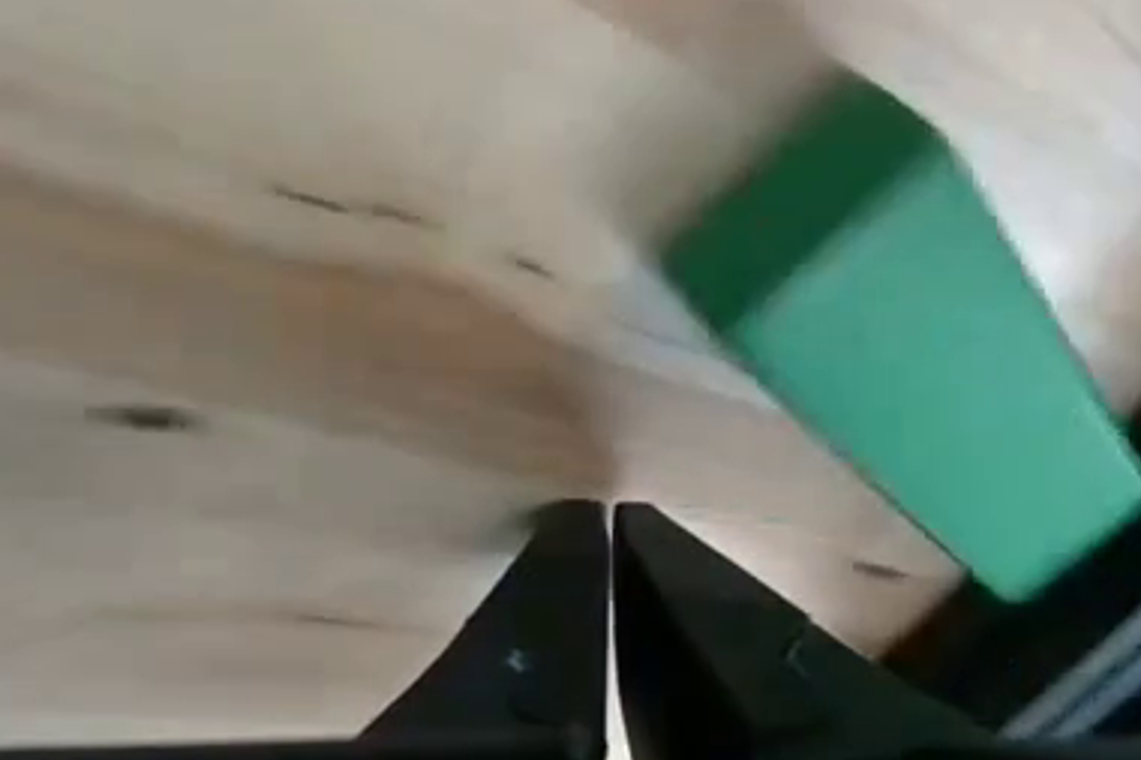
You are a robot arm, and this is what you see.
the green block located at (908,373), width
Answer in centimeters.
It's about 2.3cm across.
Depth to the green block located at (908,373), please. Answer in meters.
0.092m, roughly.
